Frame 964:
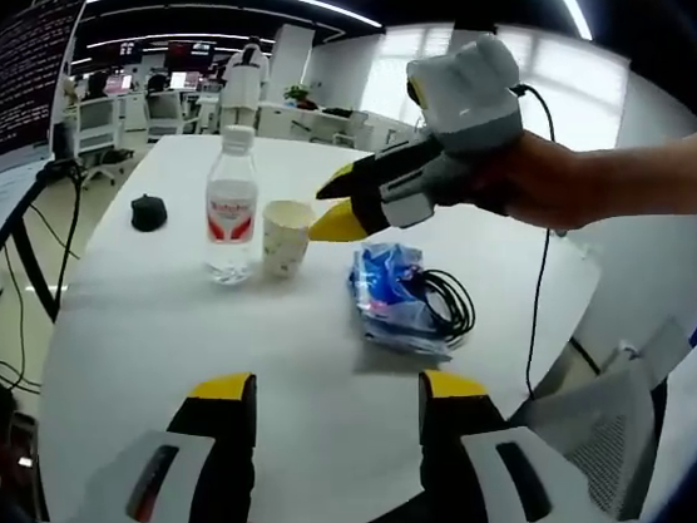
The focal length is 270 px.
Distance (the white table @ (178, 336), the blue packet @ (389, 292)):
24cm
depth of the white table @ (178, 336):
21cm
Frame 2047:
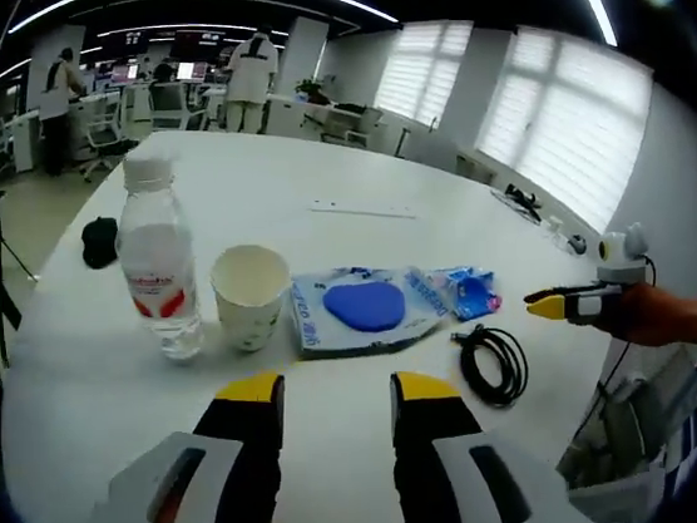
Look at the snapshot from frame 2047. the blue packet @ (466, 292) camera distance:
40cm
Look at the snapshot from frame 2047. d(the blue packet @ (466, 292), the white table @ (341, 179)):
44cm
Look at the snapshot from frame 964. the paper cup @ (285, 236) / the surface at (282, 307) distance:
8cm
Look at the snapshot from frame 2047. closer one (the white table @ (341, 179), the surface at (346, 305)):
the surface at (346, 305)
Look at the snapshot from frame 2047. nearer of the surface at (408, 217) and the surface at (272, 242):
the surface at (272, 242)
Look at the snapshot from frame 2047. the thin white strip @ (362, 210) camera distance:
56cm
